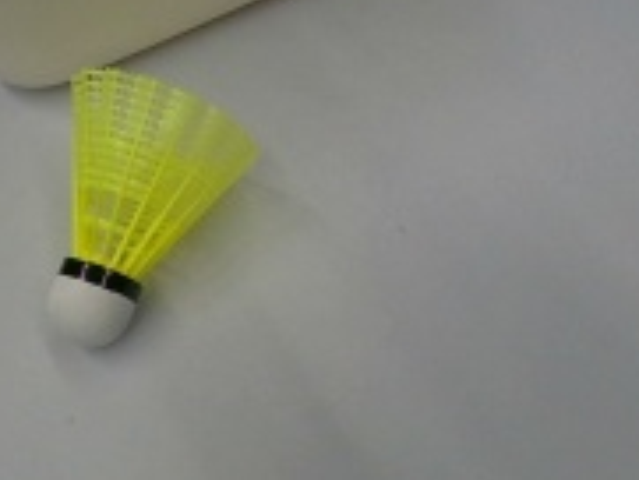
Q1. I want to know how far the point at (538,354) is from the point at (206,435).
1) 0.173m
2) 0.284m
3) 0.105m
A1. 3) 0.105m

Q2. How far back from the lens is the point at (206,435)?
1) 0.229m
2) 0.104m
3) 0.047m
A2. 1) 0.229m

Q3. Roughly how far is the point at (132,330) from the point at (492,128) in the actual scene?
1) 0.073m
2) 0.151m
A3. 2) 0.151m

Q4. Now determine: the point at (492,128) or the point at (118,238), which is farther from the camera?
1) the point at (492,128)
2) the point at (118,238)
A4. 1) the point at (492,128)

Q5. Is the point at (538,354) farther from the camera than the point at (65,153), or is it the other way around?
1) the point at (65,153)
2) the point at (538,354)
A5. 1) the point at (65,153)

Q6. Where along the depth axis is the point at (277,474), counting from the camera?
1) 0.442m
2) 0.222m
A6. 2) 0.222m

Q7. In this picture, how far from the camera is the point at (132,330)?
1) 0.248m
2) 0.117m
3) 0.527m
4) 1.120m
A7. 1) 0.248m

